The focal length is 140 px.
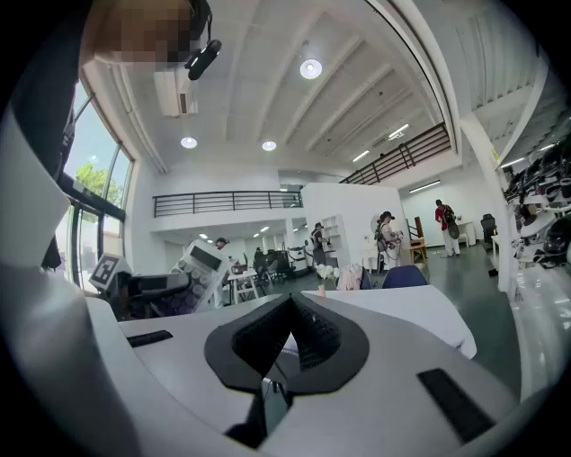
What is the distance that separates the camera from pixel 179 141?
166.83 inches

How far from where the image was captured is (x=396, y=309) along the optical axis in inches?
23.14

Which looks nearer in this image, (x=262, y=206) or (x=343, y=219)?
(x=343, y=219)

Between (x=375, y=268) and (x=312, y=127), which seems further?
(x=312, y=127)

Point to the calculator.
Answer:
[201, 265]

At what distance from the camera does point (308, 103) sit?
409.5 centimetres

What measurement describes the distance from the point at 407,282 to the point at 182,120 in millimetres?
7118

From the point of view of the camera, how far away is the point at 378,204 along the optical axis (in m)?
3.090

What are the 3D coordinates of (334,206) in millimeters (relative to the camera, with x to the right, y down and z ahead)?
(1705, -762, 4478)

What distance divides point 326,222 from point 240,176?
3.978m

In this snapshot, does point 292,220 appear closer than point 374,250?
No

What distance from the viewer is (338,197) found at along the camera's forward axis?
4292 millimetres

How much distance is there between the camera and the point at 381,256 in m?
2.327

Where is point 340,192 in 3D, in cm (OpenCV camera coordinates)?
(181.6, -118.2, 422.6)

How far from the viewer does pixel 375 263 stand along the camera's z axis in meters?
3.180

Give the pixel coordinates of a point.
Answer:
(291, 302)

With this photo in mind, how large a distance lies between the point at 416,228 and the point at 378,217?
5.473ft

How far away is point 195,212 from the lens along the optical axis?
4.485m

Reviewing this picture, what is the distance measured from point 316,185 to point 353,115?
3790mm
